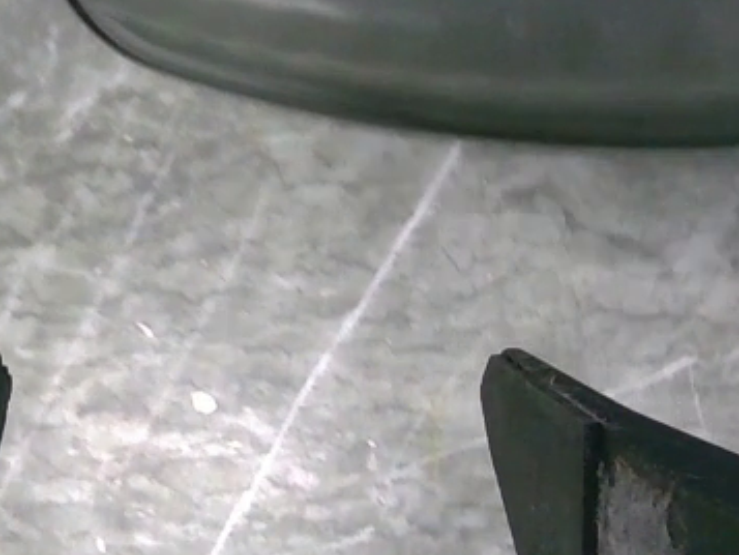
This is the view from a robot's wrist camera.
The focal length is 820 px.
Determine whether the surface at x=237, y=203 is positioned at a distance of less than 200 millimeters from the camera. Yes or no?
no

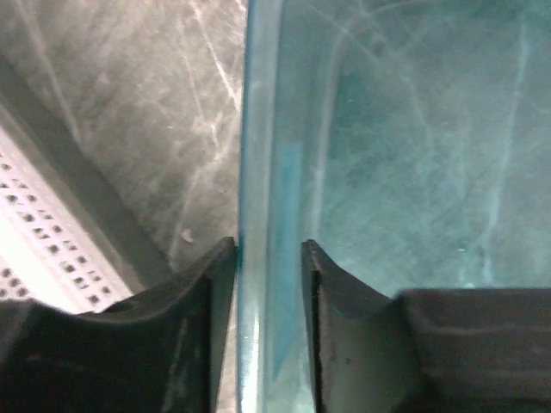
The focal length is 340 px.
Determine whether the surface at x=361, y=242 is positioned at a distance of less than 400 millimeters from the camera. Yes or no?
yes

